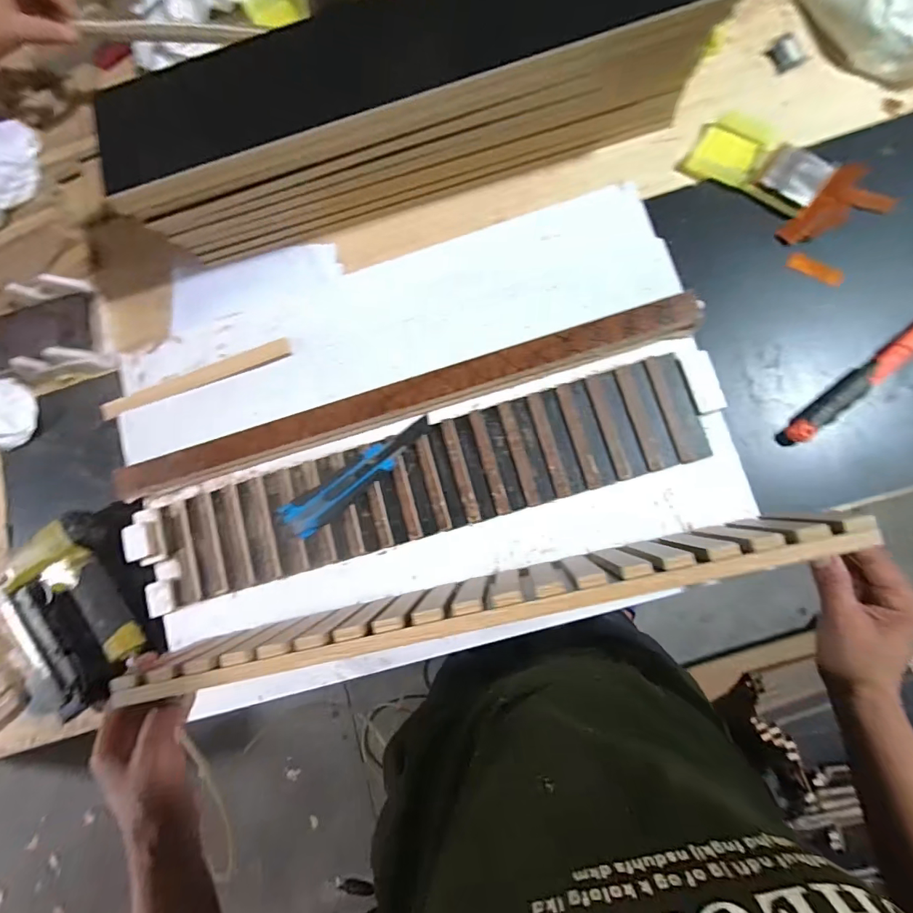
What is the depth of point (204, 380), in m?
0.535
